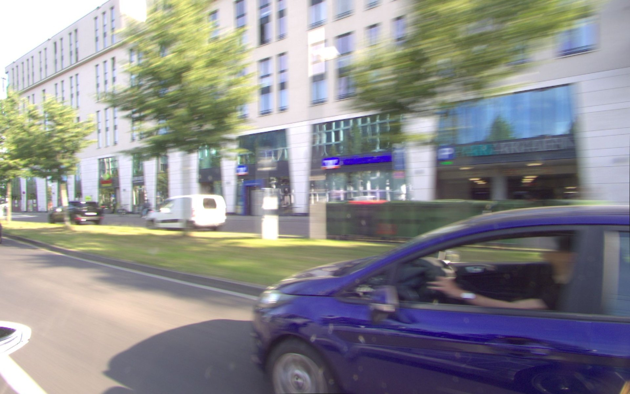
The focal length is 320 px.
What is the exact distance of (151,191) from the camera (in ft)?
118

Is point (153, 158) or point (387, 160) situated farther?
point (387, 160)

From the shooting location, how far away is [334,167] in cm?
2393

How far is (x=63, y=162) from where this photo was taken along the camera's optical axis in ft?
55.7

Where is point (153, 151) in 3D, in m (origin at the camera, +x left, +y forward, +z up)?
(5.58, 11.08, 1.71)

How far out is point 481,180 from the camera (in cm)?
2708

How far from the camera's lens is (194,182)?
32.2m

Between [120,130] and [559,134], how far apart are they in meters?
43.1

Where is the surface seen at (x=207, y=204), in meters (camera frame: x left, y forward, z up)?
(5.62, 16.81, -0.09)

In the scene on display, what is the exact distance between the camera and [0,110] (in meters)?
22.3

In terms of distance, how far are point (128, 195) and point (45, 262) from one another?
33.3 metres

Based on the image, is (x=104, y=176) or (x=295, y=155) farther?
(x=104, y=176)

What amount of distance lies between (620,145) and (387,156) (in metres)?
11.8

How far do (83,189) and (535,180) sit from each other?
176 feet

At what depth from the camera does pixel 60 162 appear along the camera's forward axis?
55.5 ft

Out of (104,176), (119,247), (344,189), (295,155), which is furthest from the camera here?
(104,176)

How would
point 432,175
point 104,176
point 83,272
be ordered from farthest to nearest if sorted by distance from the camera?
point 104,176
point 432,175
point 83,272

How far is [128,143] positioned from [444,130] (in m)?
40.1

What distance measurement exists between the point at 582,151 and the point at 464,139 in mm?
5625

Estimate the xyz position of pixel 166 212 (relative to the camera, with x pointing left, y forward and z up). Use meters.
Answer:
(7.41, 16.00, -0.47)

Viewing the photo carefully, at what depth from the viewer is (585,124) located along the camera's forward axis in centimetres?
1637

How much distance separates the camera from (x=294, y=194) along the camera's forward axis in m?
25.8
